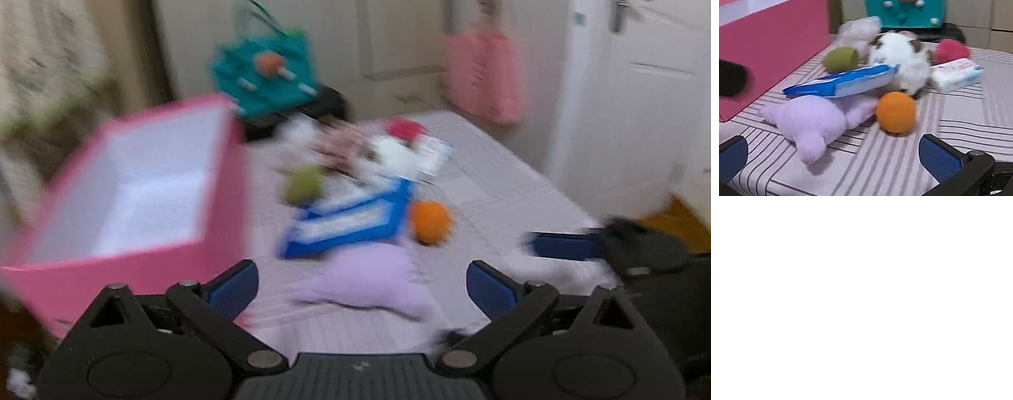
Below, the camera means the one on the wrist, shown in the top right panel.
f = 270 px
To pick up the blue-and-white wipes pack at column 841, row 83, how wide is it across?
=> 0.9 in
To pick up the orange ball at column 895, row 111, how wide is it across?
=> 1.6 in
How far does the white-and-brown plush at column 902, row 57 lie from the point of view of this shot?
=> 11.3 in
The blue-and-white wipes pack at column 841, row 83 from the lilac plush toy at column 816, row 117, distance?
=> 1.5 in
